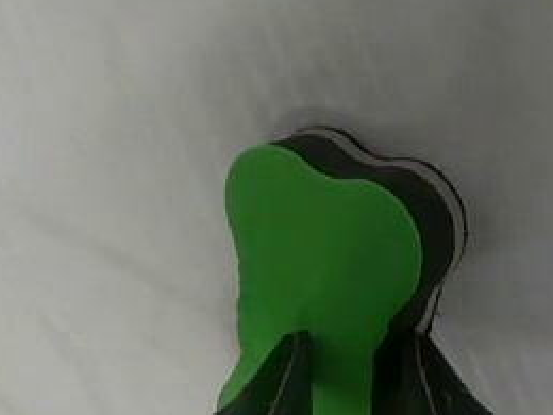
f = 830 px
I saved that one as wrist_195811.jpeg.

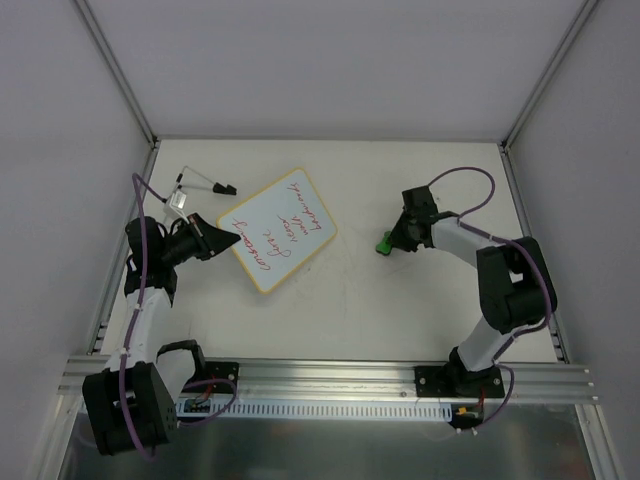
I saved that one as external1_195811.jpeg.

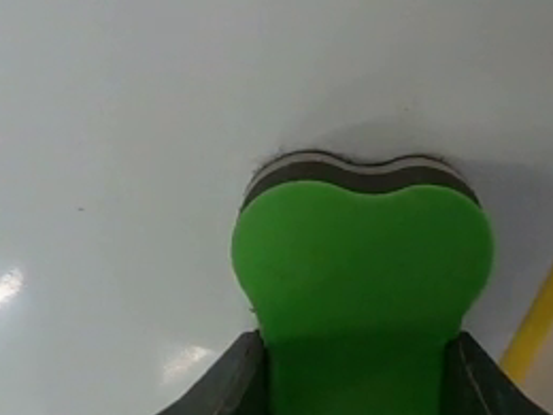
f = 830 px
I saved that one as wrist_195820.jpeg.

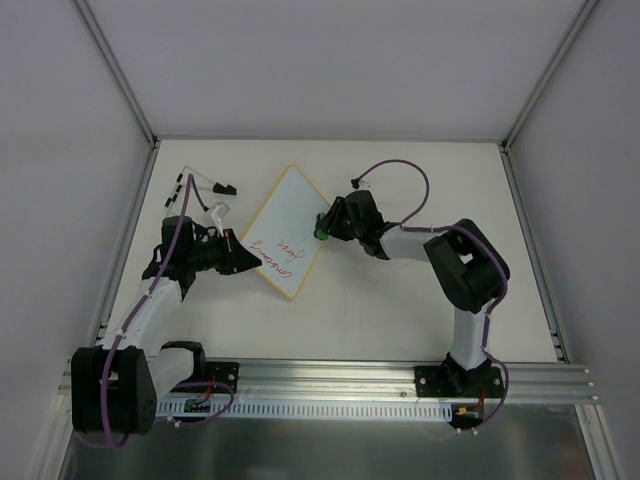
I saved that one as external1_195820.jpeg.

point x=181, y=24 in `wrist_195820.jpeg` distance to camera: 14.8 centimetres
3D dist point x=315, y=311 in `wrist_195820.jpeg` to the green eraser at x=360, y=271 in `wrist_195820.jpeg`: 1.0 centimetres
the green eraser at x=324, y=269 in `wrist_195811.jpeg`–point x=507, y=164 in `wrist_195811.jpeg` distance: 3.6 centimetres
